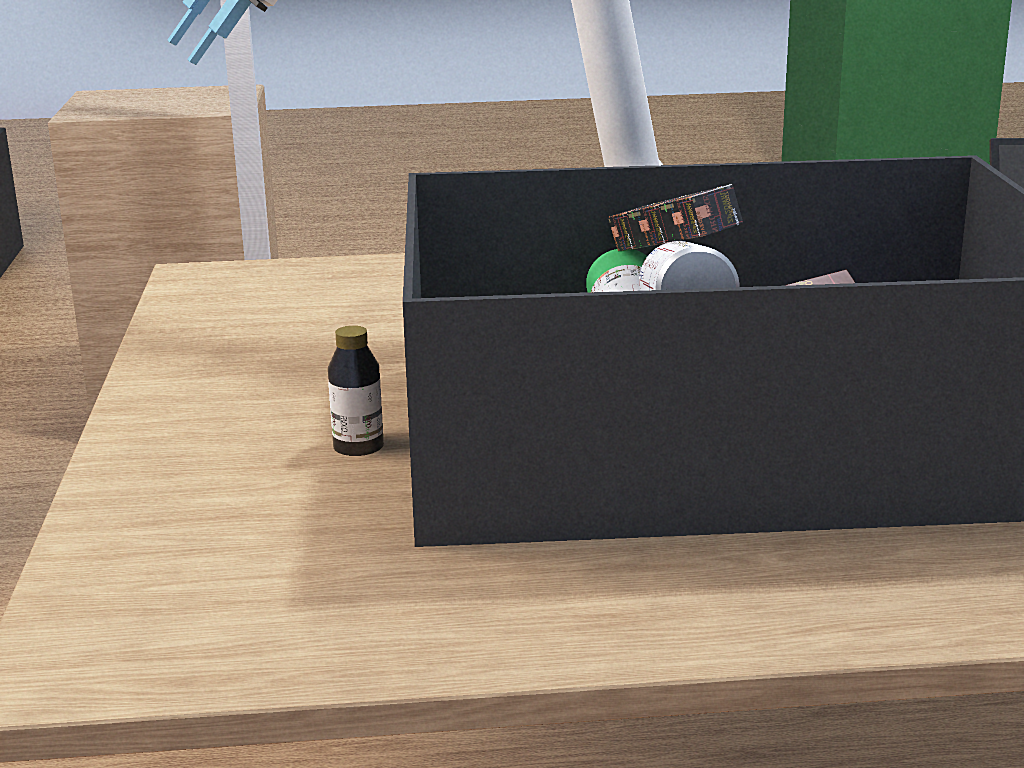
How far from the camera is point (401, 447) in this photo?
1413 mm

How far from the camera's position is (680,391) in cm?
118.8

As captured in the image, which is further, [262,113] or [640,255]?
[262,113]

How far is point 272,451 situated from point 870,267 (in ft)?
2.196

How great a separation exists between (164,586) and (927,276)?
88.3 centimetres

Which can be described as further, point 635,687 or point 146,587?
point 146,587

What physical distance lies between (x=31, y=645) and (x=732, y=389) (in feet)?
1.918

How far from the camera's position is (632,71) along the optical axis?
1597 millimetres

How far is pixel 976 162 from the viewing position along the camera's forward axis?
1.519 m

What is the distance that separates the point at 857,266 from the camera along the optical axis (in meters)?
1.572

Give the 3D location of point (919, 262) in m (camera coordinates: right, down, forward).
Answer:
(0.441, -0.132, 1.574)

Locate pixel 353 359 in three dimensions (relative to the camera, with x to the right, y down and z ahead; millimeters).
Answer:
(-149, -23, 1366)

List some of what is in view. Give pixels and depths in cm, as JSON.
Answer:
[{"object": "box", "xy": [677, 219], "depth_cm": 135.5}]

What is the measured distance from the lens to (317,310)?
1778 mm

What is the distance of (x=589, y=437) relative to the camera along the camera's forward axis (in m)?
1.200

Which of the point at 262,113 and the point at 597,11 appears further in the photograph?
the point at 262,113

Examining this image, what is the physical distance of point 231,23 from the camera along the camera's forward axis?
1.598 meters

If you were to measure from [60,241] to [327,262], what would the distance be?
2478 mm
